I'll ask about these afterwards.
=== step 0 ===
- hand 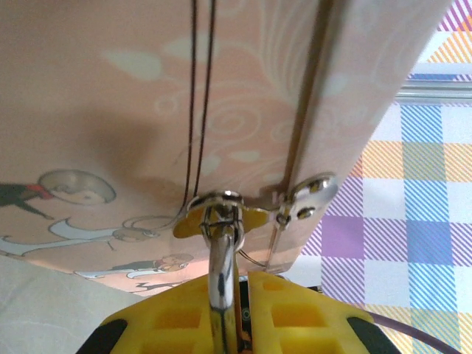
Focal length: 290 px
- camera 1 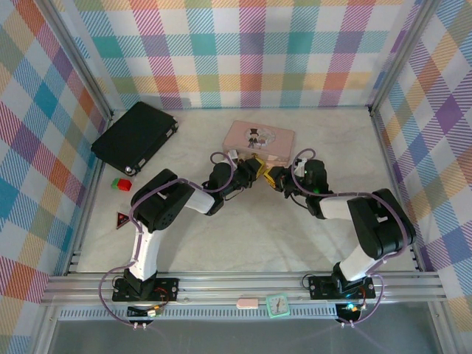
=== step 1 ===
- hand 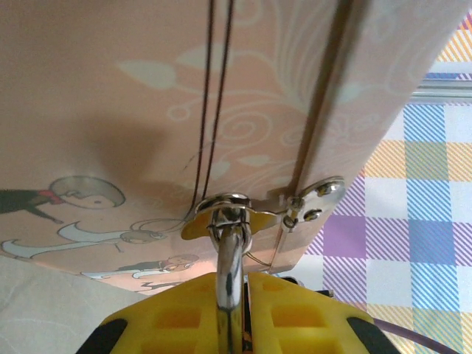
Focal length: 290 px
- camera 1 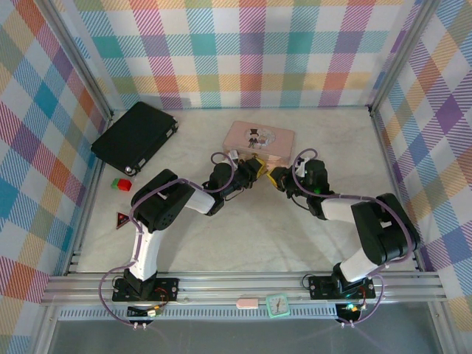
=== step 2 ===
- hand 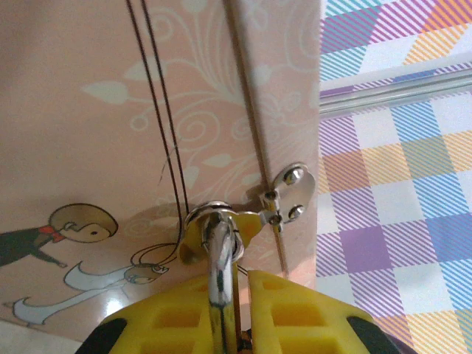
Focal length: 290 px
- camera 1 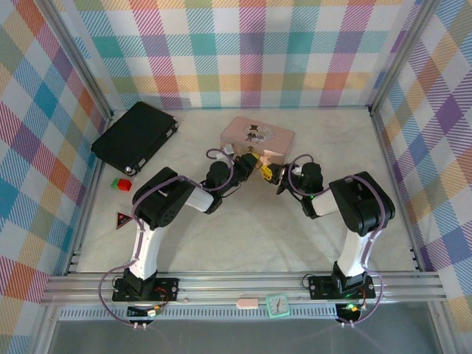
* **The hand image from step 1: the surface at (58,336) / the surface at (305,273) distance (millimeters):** 525
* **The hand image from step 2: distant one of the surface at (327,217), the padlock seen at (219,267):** surface at (327,217)
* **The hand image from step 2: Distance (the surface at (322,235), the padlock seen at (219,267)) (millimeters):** 619
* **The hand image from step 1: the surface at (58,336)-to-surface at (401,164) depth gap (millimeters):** 474
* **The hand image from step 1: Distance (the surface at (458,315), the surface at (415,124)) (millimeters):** 404
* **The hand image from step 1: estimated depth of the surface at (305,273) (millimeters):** 610
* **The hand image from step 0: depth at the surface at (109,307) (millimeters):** 225
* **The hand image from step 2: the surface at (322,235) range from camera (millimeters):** 633
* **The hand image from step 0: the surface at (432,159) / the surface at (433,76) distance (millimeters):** 180
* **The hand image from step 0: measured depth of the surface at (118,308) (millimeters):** 241
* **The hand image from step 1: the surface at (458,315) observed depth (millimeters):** 567
